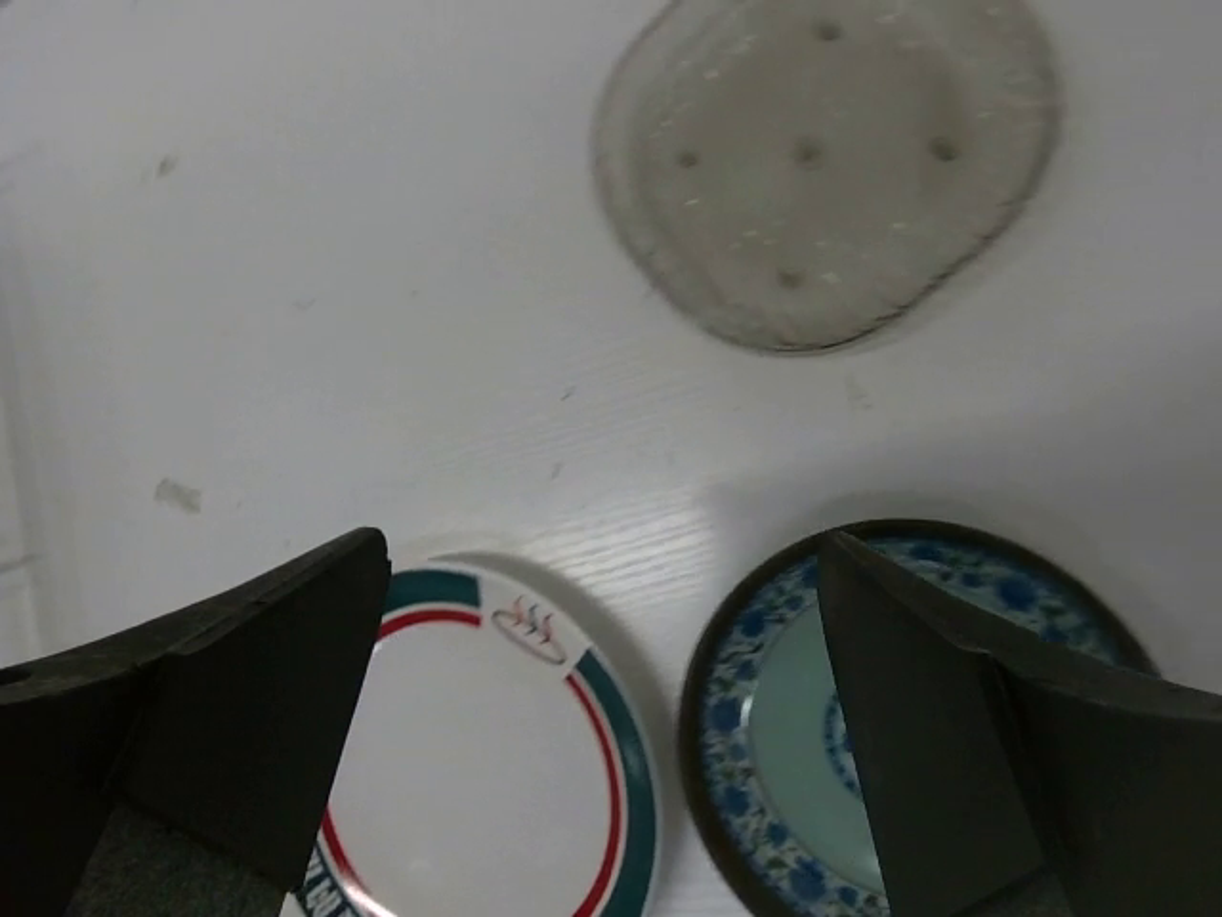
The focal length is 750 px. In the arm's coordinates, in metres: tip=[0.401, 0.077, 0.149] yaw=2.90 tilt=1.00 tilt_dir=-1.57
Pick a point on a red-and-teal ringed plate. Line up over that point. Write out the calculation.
Red-and-teal ringed plate: pixel (493, 791)
Spot straight below the gripper: (744, 534)
Offset right in the image ≈ -0.100 m
Offset up in the image ≈ -0.102 m
Image right, in the arm's axes = (cos(yaw), sin(yaw)) = (cos(2.90), sin(2.90)) = (-0.971, 0.239)
Image up, in the arm's axes = (-sin(yaw), cos(yaw)) = (-0.239, -0.971)
Move = offset right * image right + offset up * image up = -0.100 * (-0.971, 0.239) + (-0.102) * (-0.239, -0.971) = (0.121, 0.075) m
Target = tip + move = (0.401, 0.077) + (0.121, 0.075) = (0.522, 0.152) m
Length of the move = sqrt(0.121^2 + 0.075^2) = 0.142 m
Already lined up (within 0.02 m)? 0.142 >= 0.02, so no
